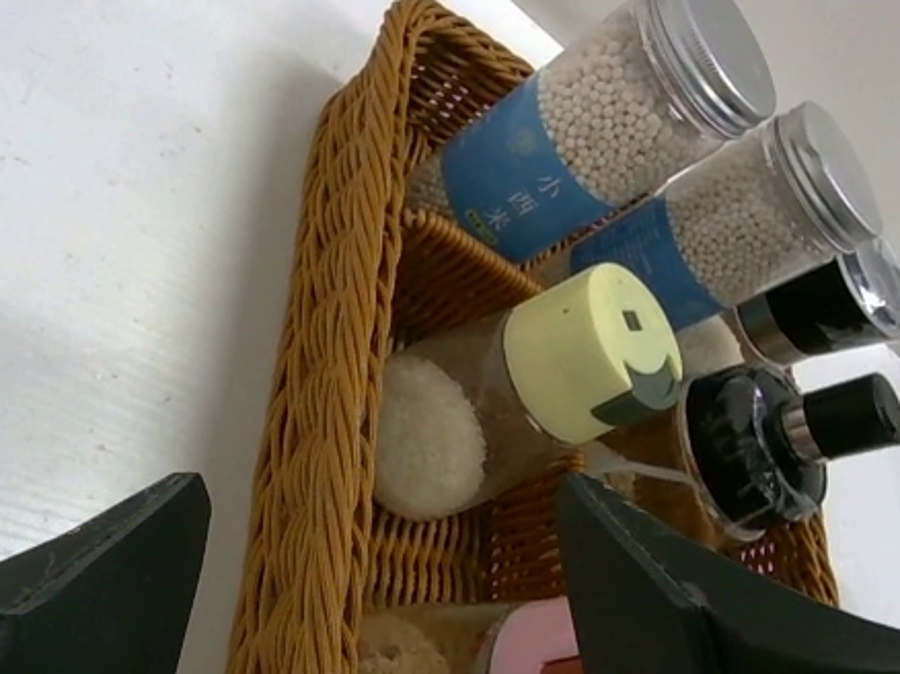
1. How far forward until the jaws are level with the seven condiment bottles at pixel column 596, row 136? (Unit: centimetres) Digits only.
15.9
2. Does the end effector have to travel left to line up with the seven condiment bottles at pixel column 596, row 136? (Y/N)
N
